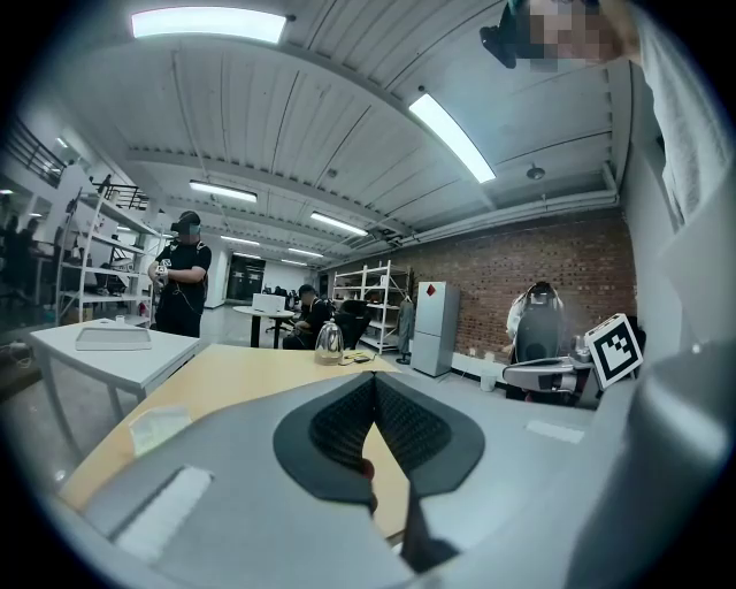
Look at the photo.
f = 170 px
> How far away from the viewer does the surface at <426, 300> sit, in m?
2.742 meters
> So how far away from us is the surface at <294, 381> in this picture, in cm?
60.9 centimeters
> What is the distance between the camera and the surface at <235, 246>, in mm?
4493 millimeters
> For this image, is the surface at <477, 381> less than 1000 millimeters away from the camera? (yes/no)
no
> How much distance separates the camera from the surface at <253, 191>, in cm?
264.1 centimeters
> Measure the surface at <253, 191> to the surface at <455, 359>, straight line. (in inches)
187.5 inches
